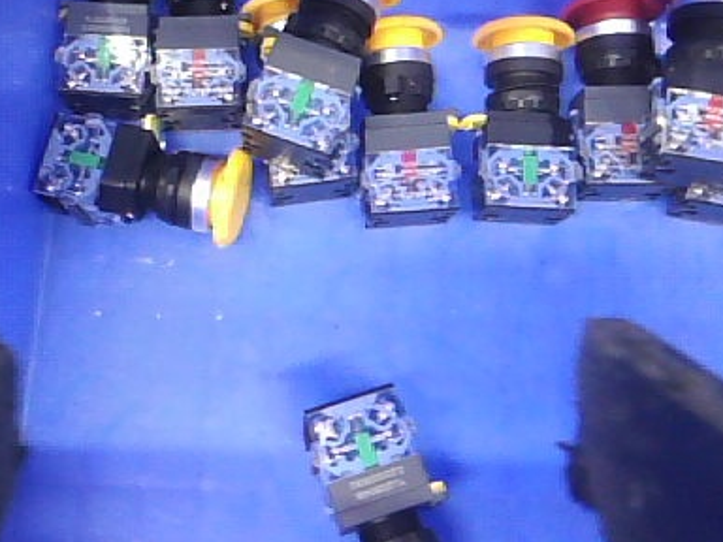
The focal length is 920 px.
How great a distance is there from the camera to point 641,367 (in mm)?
96

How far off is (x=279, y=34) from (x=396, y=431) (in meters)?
0.141

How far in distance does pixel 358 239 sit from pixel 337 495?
0.098 metres

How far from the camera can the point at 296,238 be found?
0.358 m

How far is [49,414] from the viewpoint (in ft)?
1.109

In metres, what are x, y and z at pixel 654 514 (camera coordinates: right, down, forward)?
(0.028, 0.023, 0.095)

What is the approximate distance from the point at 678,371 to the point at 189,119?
0.278 metres

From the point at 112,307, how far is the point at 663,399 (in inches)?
11.14

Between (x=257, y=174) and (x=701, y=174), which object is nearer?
(x=701, y=174)

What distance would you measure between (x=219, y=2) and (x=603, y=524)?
28.5 cm

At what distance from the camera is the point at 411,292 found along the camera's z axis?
0.356 metres

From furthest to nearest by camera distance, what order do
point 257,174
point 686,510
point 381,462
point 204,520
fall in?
point 257,174, point 204,520, point 381,462, point 686,510

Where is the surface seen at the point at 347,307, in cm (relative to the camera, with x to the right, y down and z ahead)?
(-0.5, 1.4, 35.4)

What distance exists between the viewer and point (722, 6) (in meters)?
0.328

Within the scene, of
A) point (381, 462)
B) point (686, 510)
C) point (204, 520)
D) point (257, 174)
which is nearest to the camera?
point (686, 510)

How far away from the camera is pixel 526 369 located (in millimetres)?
352

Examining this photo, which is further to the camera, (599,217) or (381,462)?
(599,217)

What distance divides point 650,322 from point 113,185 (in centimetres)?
20.4

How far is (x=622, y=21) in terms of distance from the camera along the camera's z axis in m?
0.352

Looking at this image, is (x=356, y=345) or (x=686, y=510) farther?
(x=356, y=345)

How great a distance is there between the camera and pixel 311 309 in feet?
1.157

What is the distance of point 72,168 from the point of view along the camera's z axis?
32.9cm

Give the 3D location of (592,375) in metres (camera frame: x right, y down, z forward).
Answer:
(0.025, 0.011, 0.106)
